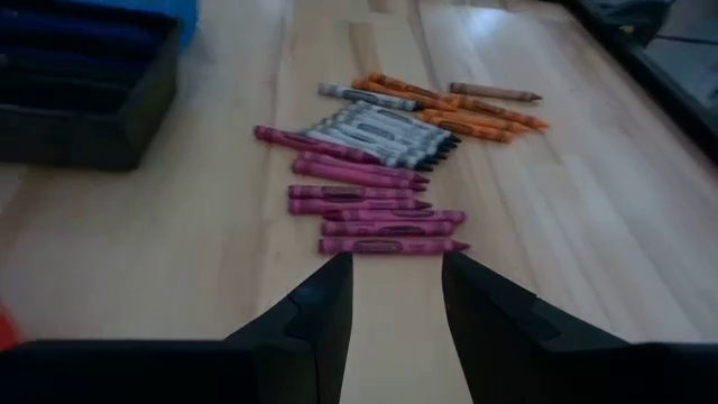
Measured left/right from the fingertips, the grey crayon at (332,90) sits 4cm left.
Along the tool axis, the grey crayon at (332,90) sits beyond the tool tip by 22cm.
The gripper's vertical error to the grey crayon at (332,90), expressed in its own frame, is 4cm up.
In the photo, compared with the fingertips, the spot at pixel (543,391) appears lower.
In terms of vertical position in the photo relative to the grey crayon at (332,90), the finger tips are further down.
